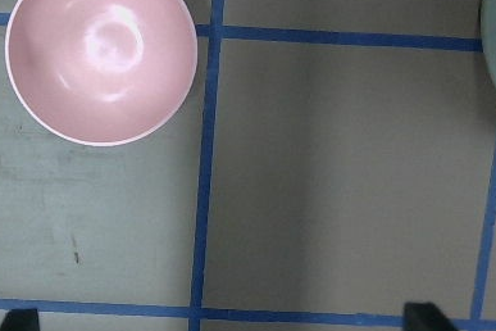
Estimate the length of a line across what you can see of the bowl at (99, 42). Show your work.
True size ≈ 13.5 cm
Opposite edges: (5, 50), (196, 50)
Apparent size = 196 - 5 = 191 px
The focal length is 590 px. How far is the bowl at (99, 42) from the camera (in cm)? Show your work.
Depth = focal length * true size / apparent size = 590 * 13.5 / 191 = 41.7 cm
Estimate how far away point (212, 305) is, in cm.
50.4
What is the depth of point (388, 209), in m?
0.49
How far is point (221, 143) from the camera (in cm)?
48.2
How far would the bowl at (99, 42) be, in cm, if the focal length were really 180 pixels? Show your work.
Depth = focal length * true size / apparent size = 180 * 13.5 / 191 = 12.7 cm
